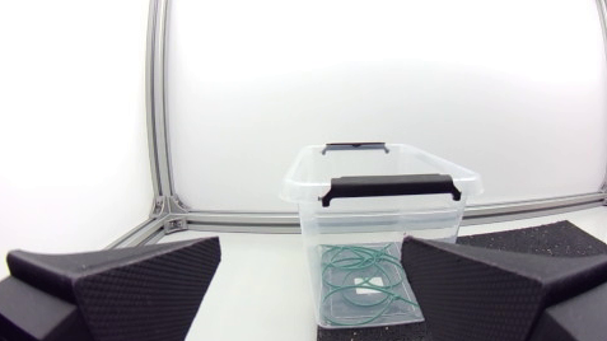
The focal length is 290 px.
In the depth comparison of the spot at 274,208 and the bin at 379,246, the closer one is the bin at 379,246.
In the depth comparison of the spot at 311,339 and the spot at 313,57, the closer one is the spot at 311,339.
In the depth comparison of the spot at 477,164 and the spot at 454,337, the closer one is the spot at 454,337.
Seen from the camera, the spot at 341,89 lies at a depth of 59.3 cm.
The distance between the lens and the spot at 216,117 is 62.5 cm.
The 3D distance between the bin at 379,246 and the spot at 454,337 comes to 19.6 cm.
